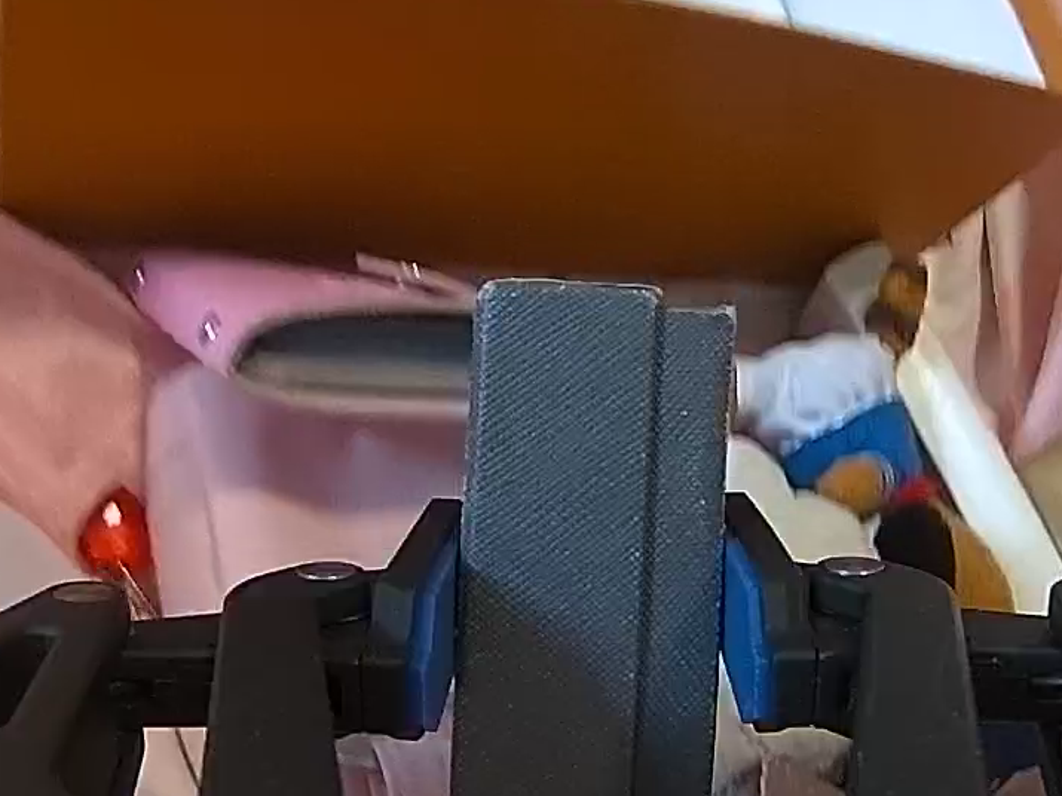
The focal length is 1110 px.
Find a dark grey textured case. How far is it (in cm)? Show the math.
Location: (588, 455)
Edge pixels: (460, 553), (721, 564)
Span in the image = √((721 − 460)² + (564 − 553)²) = 261 px
Actual span ≈ 3.1 cm
Depth = focal length × actual span ÷ span in the image = 1110 × 3.1 ÷ 261 = 13.2 cm
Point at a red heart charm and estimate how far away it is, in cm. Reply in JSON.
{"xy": [112, 536], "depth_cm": 22.4}
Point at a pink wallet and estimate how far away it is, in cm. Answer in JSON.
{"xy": [328, 358], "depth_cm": 21.0}
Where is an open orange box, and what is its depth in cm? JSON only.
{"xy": [522, 98], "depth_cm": 24.9}
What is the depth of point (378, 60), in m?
0.23
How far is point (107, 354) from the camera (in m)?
0.25
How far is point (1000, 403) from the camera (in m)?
0.39
